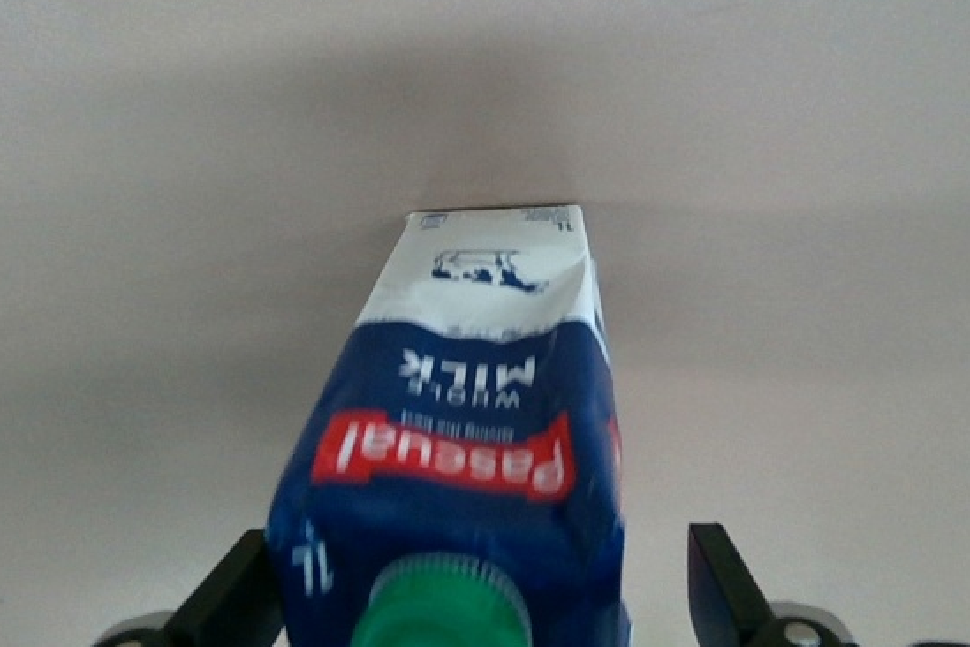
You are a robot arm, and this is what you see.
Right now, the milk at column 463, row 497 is 0.037 m from the gripper tips.
